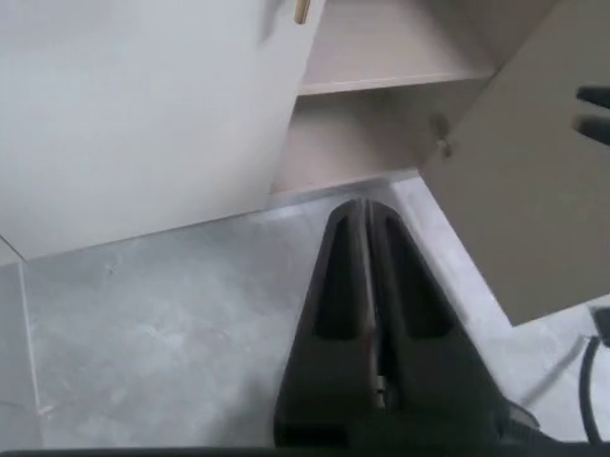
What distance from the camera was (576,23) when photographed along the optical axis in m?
0.54

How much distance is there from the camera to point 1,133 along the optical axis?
0.40m

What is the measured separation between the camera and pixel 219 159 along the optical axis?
0.58 meters

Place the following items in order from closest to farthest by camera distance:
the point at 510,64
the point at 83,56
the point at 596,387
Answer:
the point at 83,56, the point at 510,64, the point at 596,387

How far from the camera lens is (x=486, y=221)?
785 mm

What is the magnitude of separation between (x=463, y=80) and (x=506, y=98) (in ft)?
0.33

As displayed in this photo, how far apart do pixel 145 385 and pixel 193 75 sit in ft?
1.74

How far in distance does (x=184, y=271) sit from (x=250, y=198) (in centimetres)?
20.2

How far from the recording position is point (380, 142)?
0.90 meters

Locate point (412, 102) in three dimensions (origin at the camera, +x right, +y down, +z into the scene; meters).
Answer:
(0.229, -0.271, 0.872)

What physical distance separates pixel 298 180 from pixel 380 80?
0.27 meters

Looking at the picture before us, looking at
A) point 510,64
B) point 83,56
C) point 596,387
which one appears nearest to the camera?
point 83,56

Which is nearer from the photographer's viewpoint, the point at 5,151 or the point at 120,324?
the point at 5,151

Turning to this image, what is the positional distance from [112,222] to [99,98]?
265mm

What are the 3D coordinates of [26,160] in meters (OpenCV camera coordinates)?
(-0.285, -0.070, 0.439)

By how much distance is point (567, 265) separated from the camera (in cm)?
66.0

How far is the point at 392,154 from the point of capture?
2.923 ft

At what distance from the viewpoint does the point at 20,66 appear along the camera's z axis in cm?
34.0

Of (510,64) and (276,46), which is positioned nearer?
(276,46)

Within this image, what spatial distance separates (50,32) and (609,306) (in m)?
1.24

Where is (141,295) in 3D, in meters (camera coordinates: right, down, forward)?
(-0.294, 0.120, 0.761)

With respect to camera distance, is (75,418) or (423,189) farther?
(423,189)

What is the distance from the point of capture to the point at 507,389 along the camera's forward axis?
0.84 meters
